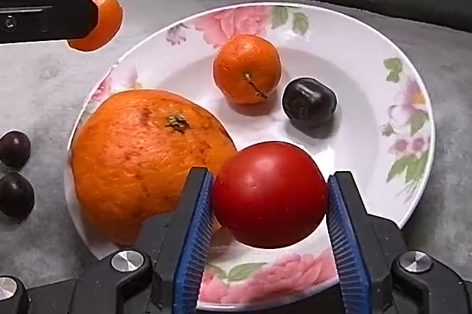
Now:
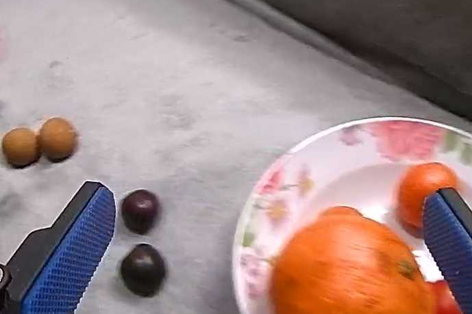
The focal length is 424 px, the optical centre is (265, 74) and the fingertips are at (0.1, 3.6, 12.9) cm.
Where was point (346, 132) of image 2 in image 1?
[171, 32]
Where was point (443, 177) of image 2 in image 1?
[254, 44]
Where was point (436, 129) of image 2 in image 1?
[262, 8]
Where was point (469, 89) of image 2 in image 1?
out of view
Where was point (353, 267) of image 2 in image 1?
[115, 125]
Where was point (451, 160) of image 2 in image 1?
[283, 33]
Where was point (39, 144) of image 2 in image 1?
out of view
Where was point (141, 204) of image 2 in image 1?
[11, 143]
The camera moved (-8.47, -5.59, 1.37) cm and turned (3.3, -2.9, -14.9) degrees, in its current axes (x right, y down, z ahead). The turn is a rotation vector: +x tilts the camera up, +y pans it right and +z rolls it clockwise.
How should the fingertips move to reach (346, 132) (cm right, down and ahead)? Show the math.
In image 1: (171, 32)
Lens distortion: small
Corrected for the turn = (171, 32) rotated by (-3.3, 2.9, 14.9) degrees = (204, 37)
Disparity in x = 204 - 346 = -142 px
Pixels from centre = 204 - 265 = -61 px
Depth = (focal length * move right - pixels from centre * move ahead) / disparity = (424 * (-8.47) - (-61) * 1.37) / (-142) = (-3591.28 - (-83.57)) / (-142) = -3507.71 / (-142) = 24.7 cm
Right of the camera = (x - centre x) * depth / focal length = (346 - 265) * 24.7 / 424 = 4.7 cm
Down from the camera = (y - centre y) * depth / focal length = (132 - 74) * 24.7 / 424 = 3.4 cm
Offset = (right, down, depth) - fingertips = (4.7, 3.4, 24.7) - (0.1, 3.6, 12.9) = (4.6, -0.2, 11.8) cm
If I closed now, would that point be between the fingertips? no
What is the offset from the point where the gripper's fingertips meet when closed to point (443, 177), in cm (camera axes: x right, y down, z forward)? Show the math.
In image 1: (254, 44)
Lens distortion: too large to triangulate
Depth by eye: about 20.7 cm
Right of the camera: about 9.5 cm
Down from the camera: about 5.5 cm
Offset = (right, down, depth) - fingertips = (9.5, 5.5, 20.7) - (0.1, 3.6, 12.9) = (9.4, 1.9, 7.8) cm
If I closed now, would that point be between the fingertips? no
